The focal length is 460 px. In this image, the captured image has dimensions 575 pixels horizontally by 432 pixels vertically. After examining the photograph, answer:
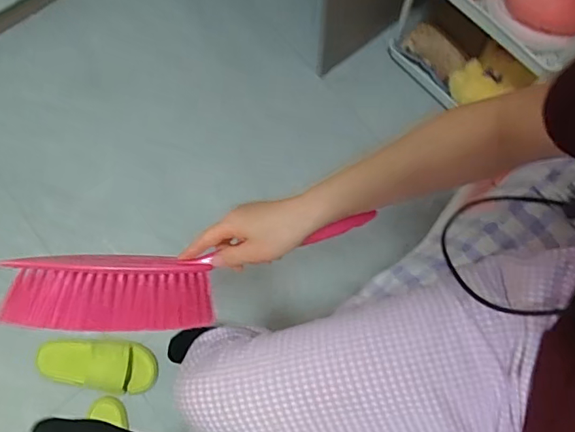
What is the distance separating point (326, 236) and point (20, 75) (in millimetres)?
1092

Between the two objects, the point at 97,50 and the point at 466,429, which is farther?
the point at 97,50

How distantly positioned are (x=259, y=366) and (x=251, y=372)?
0.41 inches

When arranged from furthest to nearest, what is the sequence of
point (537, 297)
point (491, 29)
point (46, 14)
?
1. point (46, 14)
2. point (491, 29)
3. point (537, 297)

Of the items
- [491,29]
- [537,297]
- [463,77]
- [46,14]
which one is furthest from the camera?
[46,14]

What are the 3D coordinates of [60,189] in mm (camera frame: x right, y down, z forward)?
(-602, -69, 1225)

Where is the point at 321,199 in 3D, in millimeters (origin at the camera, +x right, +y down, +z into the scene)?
(33, -16, 444)

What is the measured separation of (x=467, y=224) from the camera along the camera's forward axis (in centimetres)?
60.4

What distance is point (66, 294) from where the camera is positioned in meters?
0.46

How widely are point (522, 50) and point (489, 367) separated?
0.68 m

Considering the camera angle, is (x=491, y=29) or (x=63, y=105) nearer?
(x=491, y=29)

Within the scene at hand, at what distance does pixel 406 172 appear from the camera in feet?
1.42

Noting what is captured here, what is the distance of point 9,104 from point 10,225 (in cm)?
32.5

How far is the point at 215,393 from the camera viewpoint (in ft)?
1.57

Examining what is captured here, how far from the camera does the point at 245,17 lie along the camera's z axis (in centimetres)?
134.7

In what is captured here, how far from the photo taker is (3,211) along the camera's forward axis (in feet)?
3.77

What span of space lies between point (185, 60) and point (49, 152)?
0.46 metres

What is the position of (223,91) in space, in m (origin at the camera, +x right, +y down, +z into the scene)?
(-0.187, -0.366, 1.350)

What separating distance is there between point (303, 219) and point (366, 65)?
2.900ft

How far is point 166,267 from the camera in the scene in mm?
479

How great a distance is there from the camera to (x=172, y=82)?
1339 millimetres

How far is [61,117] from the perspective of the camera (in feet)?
4.00

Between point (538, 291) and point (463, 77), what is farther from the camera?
point (463, 77)
